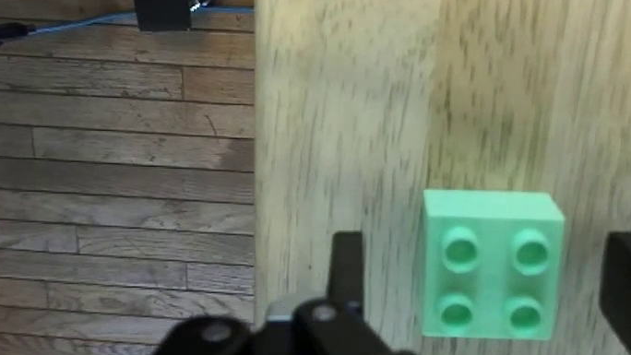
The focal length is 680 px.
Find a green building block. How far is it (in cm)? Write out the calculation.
Pixel: (492, 231)
Edges: (490, 338), (494, 190)
Span in the image = √((494 − 490)² + (338 − 190)²) = 148 px
Physical span ≈ 3.6 cm
Depth = focal length × physical span ÷ span in the image = 680 × 3.6 ÷ 148 = 16.5 cm
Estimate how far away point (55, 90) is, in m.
1.140
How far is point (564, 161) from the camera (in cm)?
17.1
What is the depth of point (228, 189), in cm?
118.5
